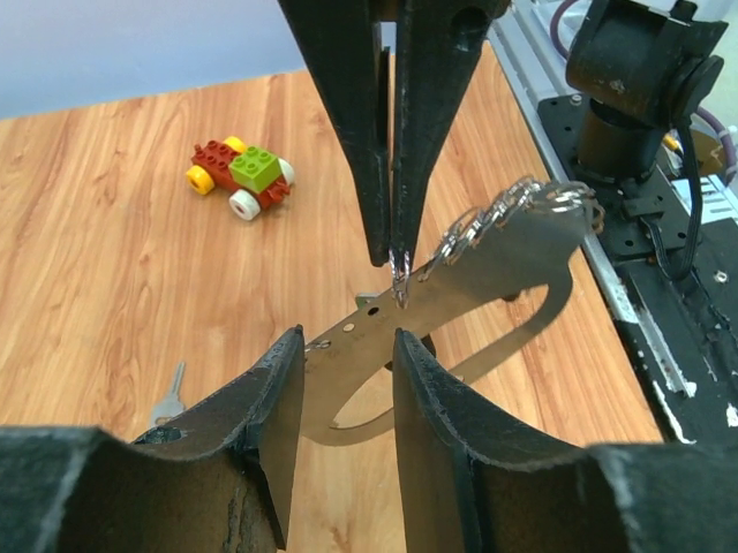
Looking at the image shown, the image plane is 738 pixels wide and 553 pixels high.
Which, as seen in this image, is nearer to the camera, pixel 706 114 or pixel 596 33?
pixel 596 33

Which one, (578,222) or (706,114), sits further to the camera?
(706,114)

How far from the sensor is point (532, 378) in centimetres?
34.3

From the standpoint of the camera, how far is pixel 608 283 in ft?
1.252

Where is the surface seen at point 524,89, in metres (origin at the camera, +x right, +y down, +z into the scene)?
(0.162, -0.197, 0.529)

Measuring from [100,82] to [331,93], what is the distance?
67.2 centimetres

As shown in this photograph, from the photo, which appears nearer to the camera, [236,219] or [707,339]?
[707,339]

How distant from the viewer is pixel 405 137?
124 millimetres

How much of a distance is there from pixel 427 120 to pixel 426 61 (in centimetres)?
1.5

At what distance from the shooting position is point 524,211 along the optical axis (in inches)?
5.40

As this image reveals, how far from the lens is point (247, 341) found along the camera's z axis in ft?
1.254

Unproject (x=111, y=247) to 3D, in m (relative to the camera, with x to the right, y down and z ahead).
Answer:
(-0.241, -0.027, 0.456)

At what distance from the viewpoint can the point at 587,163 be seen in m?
0.425

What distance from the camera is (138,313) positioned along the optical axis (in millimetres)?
407

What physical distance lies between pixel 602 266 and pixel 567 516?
390 millimetres

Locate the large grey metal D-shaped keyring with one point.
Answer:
[501, 249]

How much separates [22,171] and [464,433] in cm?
62.7

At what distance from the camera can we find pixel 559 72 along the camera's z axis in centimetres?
53.6
